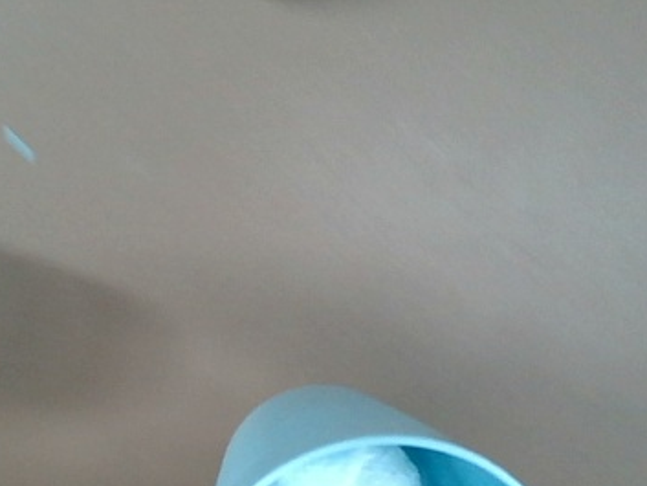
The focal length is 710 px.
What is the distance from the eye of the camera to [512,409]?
1.200ft

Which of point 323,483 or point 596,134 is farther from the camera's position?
point 596,134

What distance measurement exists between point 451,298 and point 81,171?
179 mm

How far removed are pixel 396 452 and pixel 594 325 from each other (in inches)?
8.83

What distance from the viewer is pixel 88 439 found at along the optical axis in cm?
30.4

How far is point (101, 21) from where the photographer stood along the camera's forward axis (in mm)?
285

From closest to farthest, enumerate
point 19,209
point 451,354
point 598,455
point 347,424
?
point 347,424, point 19,209, point 451,354, point 598,455

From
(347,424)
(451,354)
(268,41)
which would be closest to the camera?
(347,424)

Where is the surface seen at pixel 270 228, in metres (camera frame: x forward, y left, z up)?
(0.316, 0.024, 0.006)

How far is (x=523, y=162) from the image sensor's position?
13.68 inches

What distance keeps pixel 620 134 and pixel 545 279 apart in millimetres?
76

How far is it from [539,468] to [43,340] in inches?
10.25

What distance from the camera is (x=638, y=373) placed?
0.384m

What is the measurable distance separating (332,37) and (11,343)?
0.619ft

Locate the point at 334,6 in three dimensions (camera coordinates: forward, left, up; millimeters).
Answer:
(311, -4, 98)

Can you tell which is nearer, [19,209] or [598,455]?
[19,209]

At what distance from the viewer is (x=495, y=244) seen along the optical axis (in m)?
0.350

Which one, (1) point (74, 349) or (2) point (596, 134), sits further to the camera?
(2) point (596, 134)

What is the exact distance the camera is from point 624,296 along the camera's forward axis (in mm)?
375

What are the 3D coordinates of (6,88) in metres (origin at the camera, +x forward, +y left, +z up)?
(0.278, 0.126, 0.061)

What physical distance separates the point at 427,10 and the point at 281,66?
0.069m

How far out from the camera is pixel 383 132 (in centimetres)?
32.6

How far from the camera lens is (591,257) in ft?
1.201
